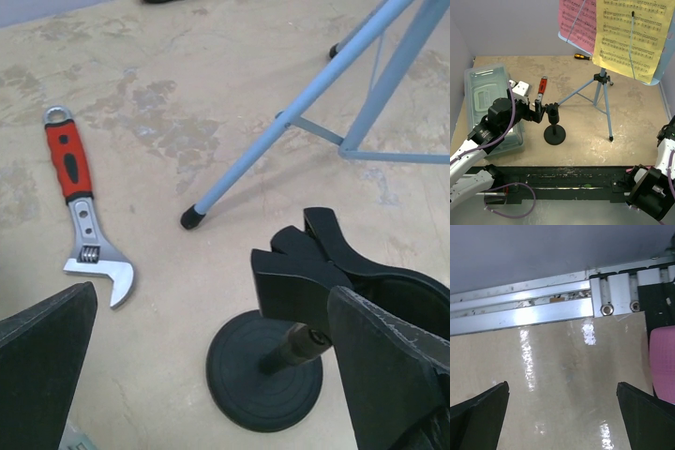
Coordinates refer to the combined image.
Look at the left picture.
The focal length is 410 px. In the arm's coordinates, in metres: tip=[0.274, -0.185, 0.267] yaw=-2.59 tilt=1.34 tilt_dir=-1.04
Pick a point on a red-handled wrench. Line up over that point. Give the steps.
Red-handled wrench: pixel (80, 212)
Going straight down, the gripper lands at: (195, 387)
Gap right in the image ≈ -0.128 m
Gap up in the image ≈ 0.167 m
Image right, in the arm's axes = (cos(yaw), sin(yaw)) = (cos(-2.59), sin(-2.59)) = (-0.852, -0.524)
Image up, in the arm's axes = (-sin(yaw), cos(yaw)) = (0.524, -0.852)
Move = gap right × image right + gap up × image up = -0.128 × (-0.852, -0.524) + 0.167 × (0.524, -0.852) = (0.197, -0.075) m
Target = tip + move = (0.274, -0.185) + (0.197, -0.075) = (0.471, -0.260) m
Distance to move = √(0.197² + (-0.075)²) = 0.211 m
Lined up to begin with (within 0.02 m)? 0.211 ≥ 0.02, so no
